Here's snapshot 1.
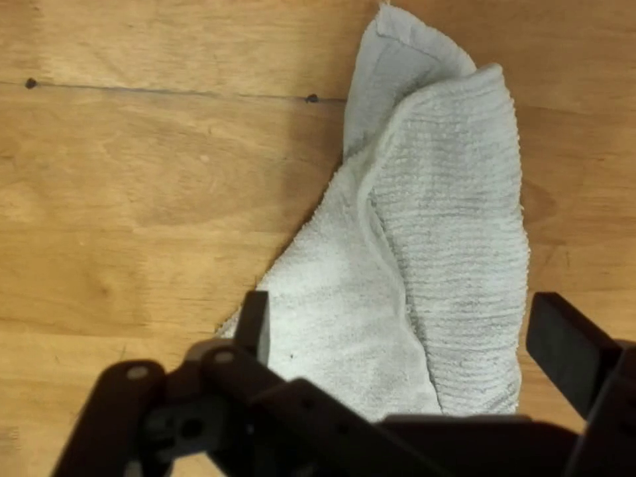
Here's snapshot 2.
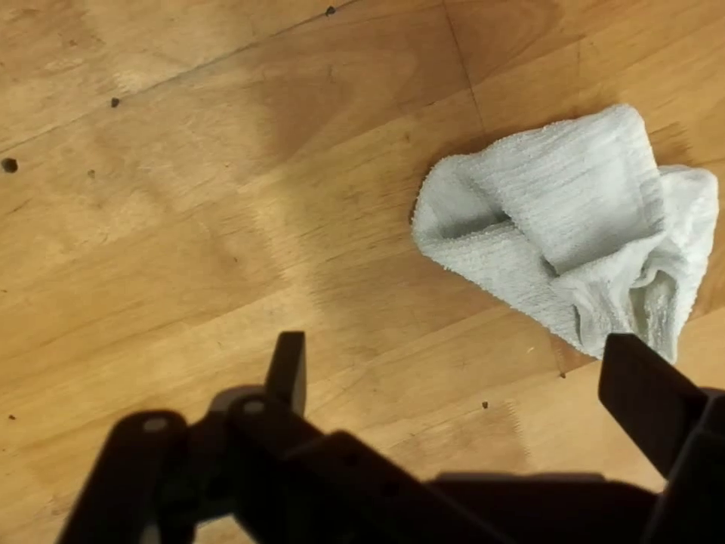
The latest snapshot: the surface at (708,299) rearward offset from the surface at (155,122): 4 inches.
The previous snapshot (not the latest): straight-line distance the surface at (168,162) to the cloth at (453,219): 6 inches.
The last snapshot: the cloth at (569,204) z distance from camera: 14 inches.
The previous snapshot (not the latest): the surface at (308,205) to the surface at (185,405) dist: 7 inches.
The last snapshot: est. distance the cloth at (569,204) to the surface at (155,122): 10 inches.
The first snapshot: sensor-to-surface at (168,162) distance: 10 inches.
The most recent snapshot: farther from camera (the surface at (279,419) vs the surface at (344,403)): The surface at (344,403).
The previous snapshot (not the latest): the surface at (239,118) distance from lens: 10 inches.
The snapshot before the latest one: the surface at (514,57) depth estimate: 10 inches.
